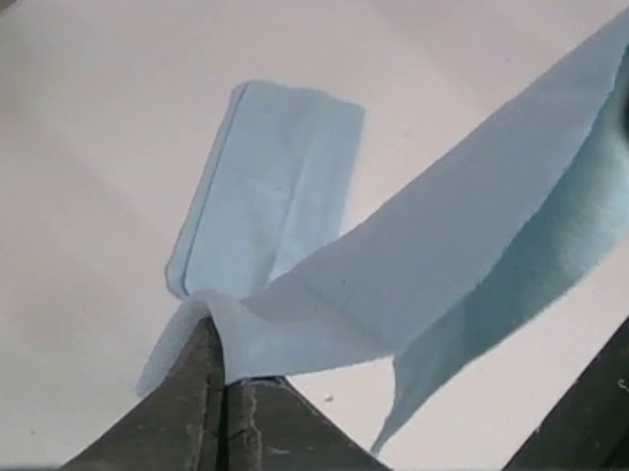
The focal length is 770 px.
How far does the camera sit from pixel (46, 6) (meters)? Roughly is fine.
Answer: ~0.39 m.
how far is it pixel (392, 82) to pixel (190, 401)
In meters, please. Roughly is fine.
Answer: ~0.35 m.
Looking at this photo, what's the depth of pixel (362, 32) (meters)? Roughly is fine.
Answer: ~0.44 m.
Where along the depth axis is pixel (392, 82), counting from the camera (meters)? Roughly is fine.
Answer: ~0.42 m.
